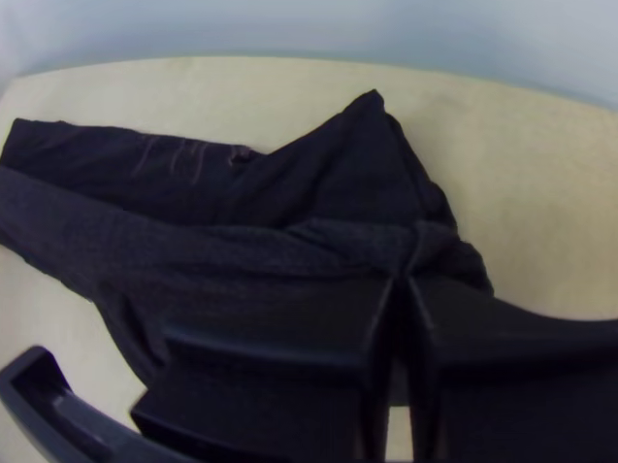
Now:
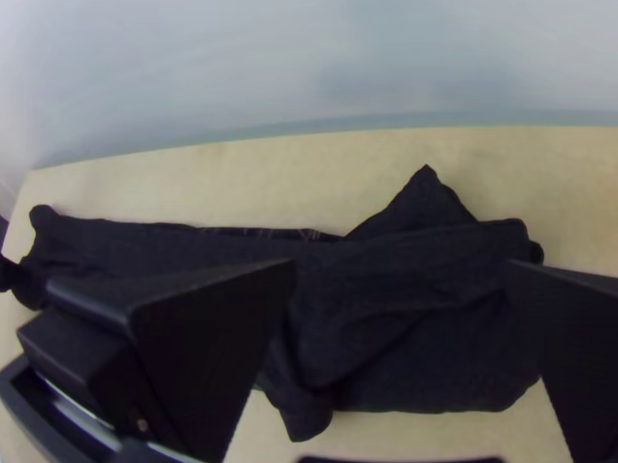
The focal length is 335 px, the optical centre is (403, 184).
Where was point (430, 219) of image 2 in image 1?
[364, 144]
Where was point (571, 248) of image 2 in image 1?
[525, 214]
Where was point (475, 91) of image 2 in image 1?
[455, 44]
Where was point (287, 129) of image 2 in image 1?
[258, 56]
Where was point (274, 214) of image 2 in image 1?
[218, 128]
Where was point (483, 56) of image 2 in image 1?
[467, 7]
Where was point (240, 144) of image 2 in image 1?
[206, 60]
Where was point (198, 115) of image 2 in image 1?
[175, 31]
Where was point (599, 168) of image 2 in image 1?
[572, 141]
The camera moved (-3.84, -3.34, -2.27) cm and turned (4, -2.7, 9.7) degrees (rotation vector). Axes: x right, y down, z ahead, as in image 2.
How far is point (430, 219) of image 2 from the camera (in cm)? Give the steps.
Match in image 1: (364, 144)
Lens distortion: small
Without the rotation = (364, 144) rotated by (-4, 2.7, -9.7) degrees = (376, 173)
Parallax in x = 376 - 430 = -54 px
Pixels from centre = 376 - 403 = -27 px
Depth = (focal length * move right - pixels from centre * move ahead) / parallax = (335 * (-3.84) - (-27) * (-2.27)) / (-54) = (-1286.4 - 61.29) / (-54) = -1347.69 / (-54) = 25.0 cm
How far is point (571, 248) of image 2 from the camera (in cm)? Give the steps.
Match in image 1: (525, 214)
Lens distortion: too large to triangulate
Depth ~ 27.2 cm
